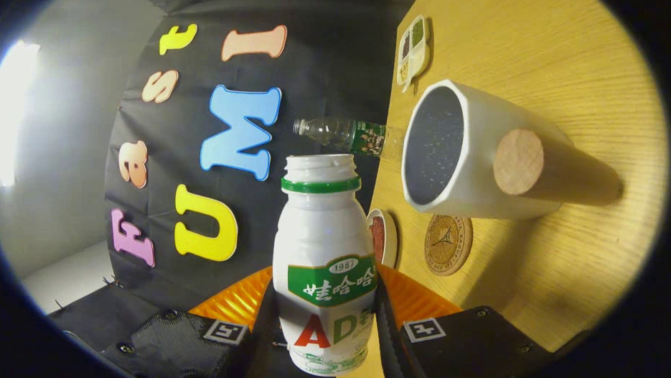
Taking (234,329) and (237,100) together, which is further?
(237,100)

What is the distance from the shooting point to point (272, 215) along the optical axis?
81.9 cm

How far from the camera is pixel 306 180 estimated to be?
10.1 centimetres

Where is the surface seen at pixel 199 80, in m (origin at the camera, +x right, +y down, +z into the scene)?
(-0.558, -0.499, 0.752)

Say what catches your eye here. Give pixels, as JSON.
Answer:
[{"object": "cup", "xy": [474, 153]}]

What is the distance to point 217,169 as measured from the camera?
2.647 ft

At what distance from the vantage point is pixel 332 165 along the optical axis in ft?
0.33

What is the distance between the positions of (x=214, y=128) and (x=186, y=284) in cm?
81.6

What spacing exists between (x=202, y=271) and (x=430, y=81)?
1102 millimetres

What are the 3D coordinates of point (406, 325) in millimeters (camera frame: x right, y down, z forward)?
(27, 59, 71)

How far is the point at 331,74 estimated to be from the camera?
739 mm

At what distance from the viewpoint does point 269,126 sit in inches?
30.72

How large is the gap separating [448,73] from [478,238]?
1.015ft

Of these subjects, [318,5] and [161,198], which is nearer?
[318,5]

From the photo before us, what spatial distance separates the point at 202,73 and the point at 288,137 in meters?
0.51

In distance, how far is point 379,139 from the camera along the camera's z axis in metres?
0.40

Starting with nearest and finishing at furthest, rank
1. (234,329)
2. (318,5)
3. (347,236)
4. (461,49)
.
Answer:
(234,329) < (347,236) < (461,49) < (318,5)

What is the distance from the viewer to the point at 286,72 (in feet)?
2.44
